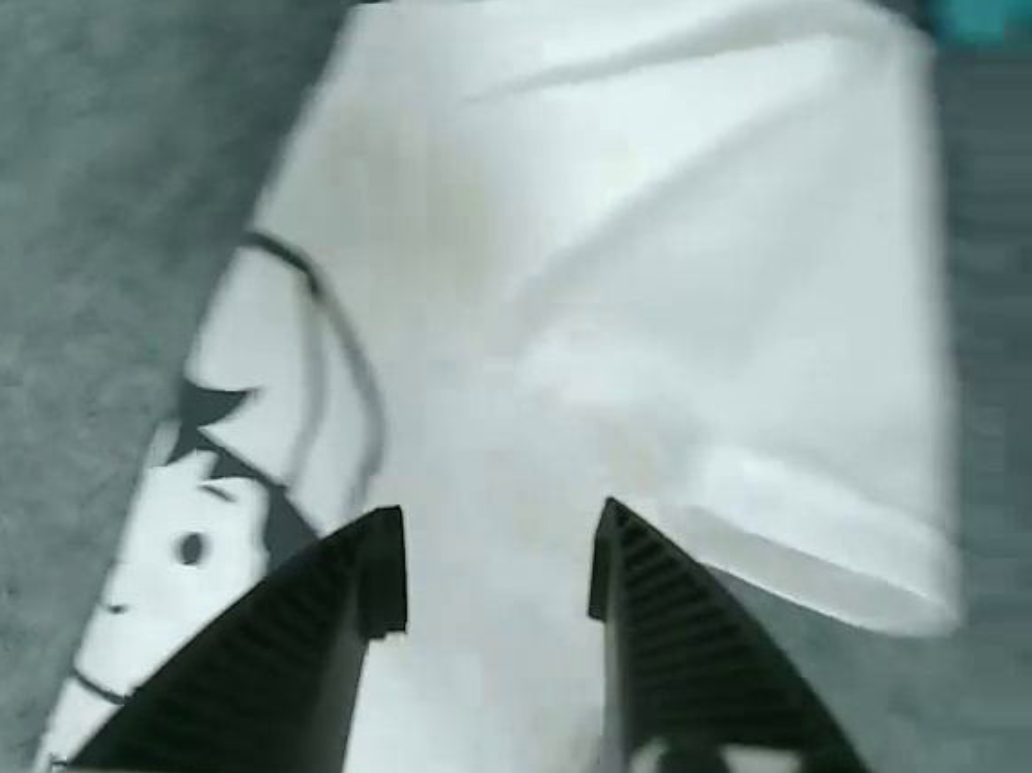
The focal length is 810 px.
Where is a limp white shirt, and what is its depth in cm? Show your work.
Pixel: (638, 283)
Edges: (188, 389), (953, 389)
Span in pixels = 953 - 188 = 765 px
Physical span ≈ 19.7 cm
Depth = focal length * physical span / span in pixels = 810 * 19.7 / 765 = 20.9 cm
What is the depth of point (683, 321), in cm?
20.5
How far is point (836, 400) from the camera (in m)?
0.202
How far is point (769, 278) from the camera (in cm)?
20.1
